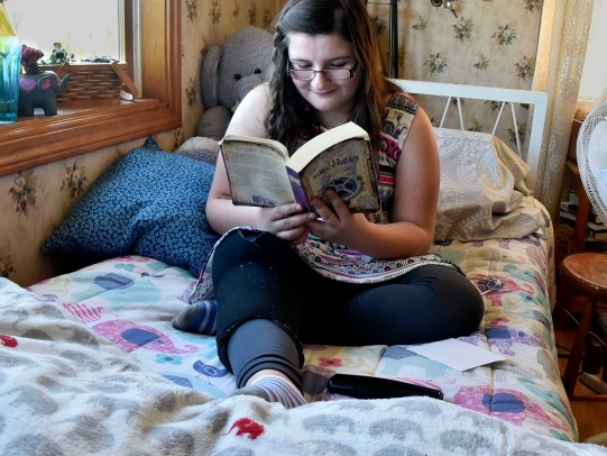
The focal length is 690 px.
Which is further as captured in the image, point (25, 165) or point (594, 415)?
point (594, 415)

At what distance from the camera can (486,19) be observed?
2.50 meters

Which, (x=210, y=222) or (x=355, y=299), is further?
(x=210, y=222)

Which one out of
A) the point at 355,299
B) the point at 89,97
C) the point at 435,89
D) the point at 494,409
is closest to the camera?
the point at 494,409

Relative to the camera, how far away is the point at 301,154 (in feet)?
3.47

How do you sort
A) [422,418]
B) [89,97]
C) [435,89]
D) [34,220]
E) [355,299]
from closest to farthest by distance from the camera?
1. [422,418]
2. [355,299]
3. [34,220]
4. [89,97]
5. [435,89]

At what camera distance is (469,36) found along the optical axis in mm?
2530

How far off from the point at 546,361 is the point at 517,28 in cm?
162

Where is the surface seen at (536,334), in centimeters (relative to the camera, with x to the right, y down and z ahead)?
(45, 21, 131)

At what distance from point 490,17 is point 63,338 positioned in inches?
80.2

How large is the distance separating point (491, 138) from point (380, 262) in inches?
35.9

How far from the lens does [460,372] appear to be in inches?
44.1

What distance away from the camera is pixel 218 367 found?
3.71 ft

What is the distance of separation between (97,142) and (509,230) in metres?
1.12

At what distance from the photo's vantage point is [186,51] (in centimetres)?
210

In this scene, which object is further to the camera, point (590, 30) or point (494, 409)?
point (590, 30)

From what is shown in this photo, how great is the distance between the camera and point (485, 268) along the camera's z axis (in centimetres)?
166

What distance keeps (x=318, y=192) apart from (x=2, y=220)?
2.30 feet

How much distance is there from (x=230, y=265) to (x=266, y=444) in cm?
56

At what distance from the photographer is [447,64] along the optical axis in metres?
2.58

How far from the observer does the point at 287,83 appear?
4.67 feet

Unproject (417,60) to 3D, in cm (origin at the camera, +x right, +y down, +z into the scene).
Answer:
(44, -64, 261)

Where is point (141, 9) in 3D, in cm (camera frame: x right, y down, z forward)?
(-45, -61, 195)
